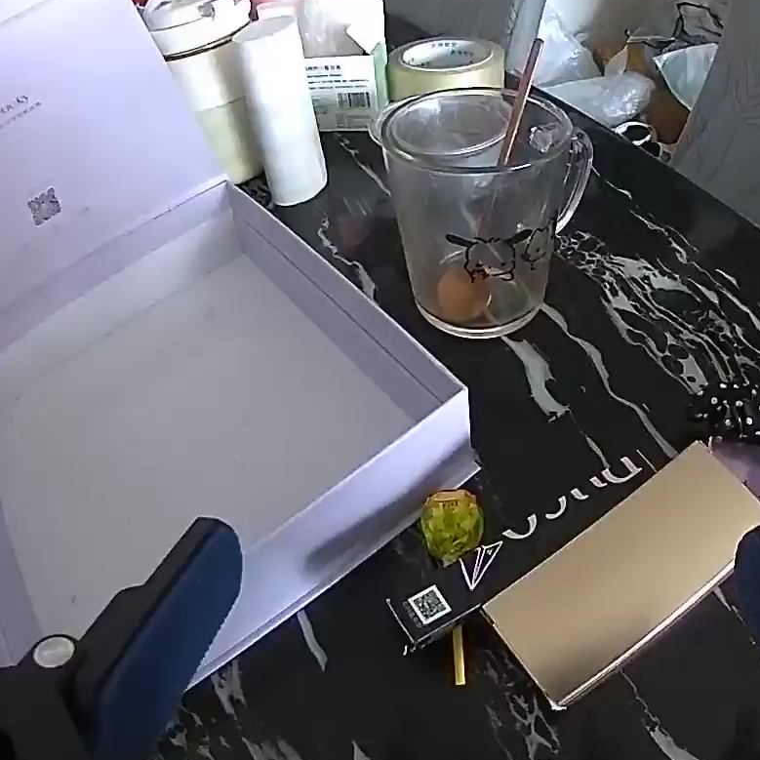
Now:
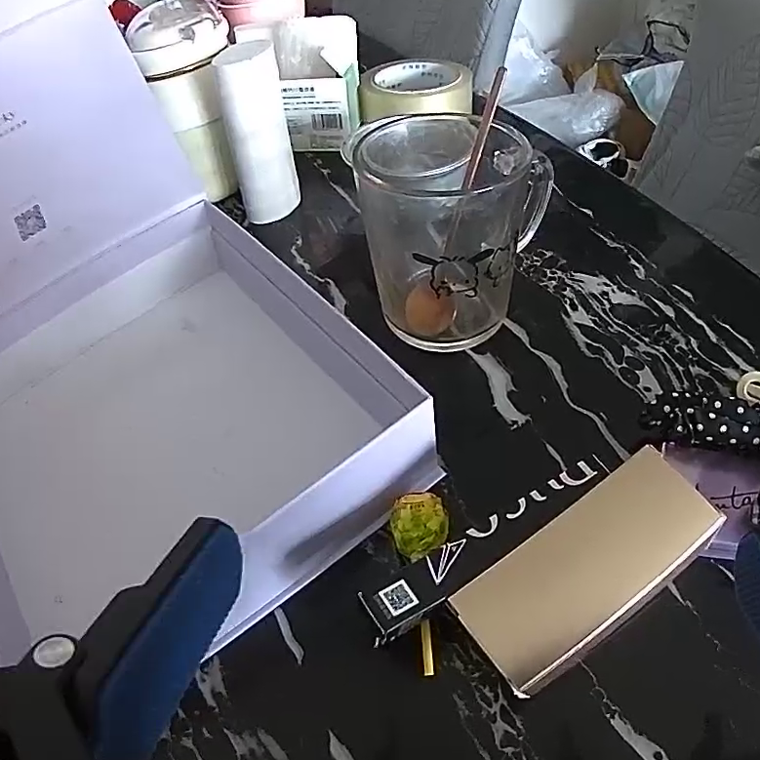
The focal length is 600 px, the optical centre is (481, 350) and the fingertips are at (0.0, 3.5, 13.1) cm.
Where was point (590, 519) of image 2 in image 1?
[635, 520]
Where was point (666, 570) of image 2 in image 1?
[716, 575]
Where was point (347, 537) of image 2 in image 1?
[375, 536]
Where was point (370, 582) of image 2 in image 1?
[399, 587]
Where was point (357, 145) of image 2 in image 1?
[386, 122]
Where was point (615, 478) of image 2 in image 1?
[661, 476]
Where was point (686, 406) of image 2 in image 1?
[734, 398]
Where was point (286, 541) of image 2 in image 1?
[311, 541]
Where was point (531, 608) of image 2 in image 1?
[570, 616]
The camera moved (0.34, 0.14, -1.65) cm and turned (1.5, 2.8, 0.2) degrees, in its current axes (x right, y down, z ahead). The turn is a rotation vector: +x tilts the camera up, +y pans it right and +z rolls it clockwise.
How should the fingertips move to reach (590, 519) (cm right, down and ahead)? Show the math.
In image 1: (635, 520)
Lens distortion: too large to triangulate
Depth by eye ≈ 21.6 cm
Right of the camera ≈ 4.1 cm
Down from the camera ≈ 6.3 cm
From the fingertips = (right, down, depth) − fingertips = (4.1, 6.3, 21.6) − (0.0, 3.5, 13.1) = (4.1, 2.8, 8.5) cm
Between the fingers? no
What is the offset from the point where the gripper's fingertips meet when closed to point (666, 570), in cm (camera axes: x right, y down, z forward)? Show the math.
In image 1: (716, 575)
Lens distortion: too large to triangulate
Depth by eye ≈ 20.0 cm
Right of the camera ≈ 6.7 cm
Down from the camera ≈ 8.0 cm
From the fingertips = (right, down, depth) − fingertips = (6.7, 8.0, 20.0) − (0.0, 3.5, 13.1) = (6.7, 4.5, 6.9) cm
Between the fingers? no
